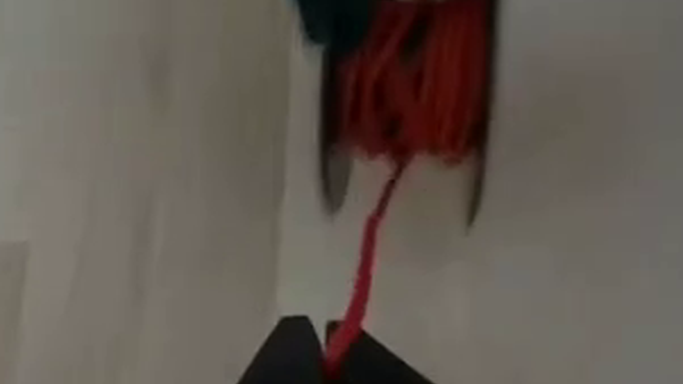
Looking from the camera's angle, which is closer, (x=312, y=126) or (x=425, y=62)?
(x=425, y=62)

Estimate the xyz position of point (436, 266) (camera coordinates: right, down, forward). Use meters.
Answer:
(0.028, 0.023, 0.223)

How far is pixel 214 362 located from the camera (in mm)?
222

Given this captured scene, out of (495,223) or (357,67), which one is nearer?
(357,67)

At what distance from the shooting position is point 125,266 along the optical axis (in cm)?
23.5

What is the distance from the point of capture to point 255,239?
0.233 m

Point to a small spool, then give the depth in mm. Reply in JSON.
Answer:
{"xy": [414, 76], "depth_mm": 158}

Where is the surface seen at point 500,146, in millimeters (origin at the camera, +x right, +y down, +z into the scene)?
(48, -14, 233)

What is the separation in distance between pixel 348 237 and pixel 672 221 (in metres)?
0.093

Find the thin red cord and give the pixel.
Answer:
[366,260]

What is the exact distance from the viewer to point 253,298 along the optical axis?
0.744 ft

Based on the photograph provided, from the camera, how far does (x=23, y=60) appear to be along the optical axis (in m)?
0.266

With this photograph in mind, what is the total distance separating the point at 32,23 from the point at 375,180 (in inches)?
5.72

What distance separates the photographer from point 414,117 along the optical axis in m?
0.160

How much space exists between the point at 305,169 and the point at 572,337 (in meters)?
0.094

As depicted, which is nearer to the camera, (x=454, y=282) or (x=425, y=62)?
(x=425, y=62)

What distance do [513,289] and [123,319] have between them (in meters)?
0.121

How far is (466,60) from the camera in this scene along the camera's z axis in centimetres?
16.0

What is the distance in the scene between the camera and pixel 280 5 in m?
0.258
